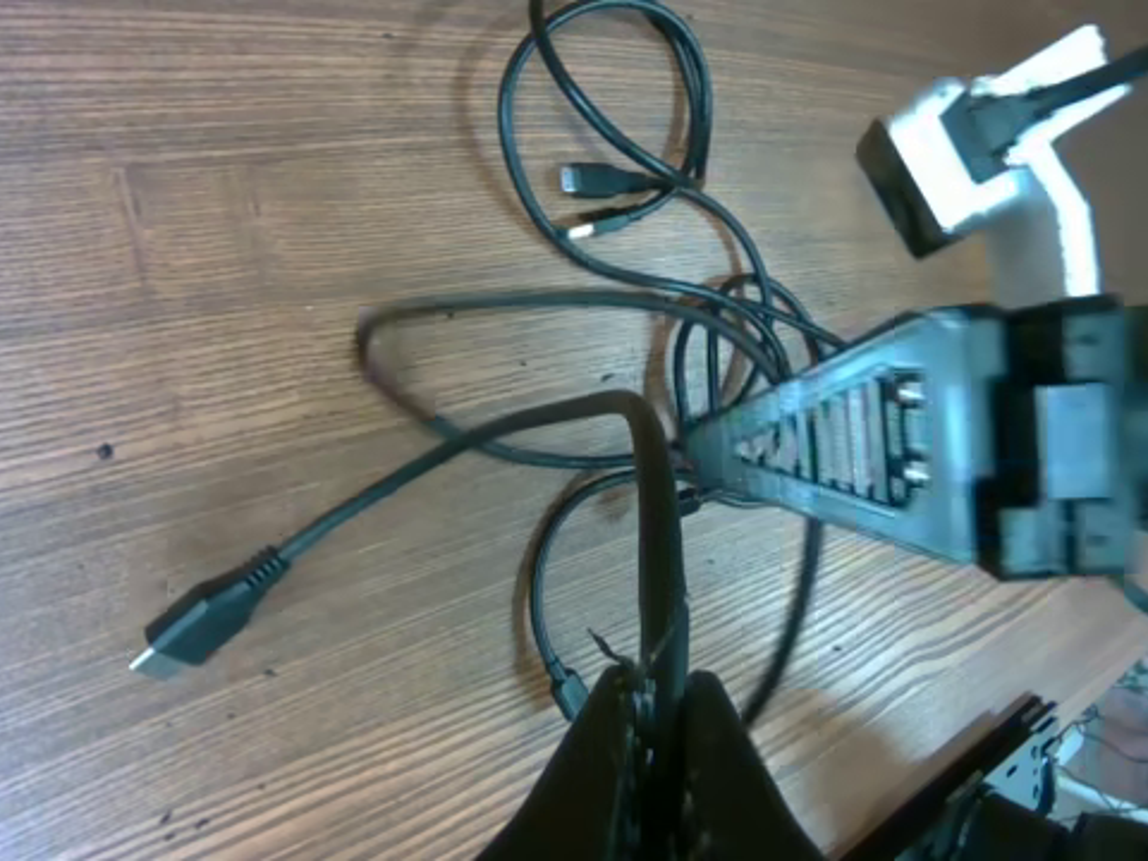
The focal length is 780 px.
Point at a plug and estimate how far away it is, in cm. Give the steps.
Pixel: (199, 623)
Opposite edges: (191, 591), (229, 637)
Apparent span = sqrt((229 - 191)^2 + (637 - 591)^2) = 60 px
True span: about 2.1 cm
Depth = focal length * true span / apparent span = 780 * 2.1 / 60 = 27.3 cm
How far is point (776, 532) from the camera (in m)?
0.449
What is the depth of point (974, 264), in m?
0.549
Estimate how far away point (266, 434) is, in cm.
28.2
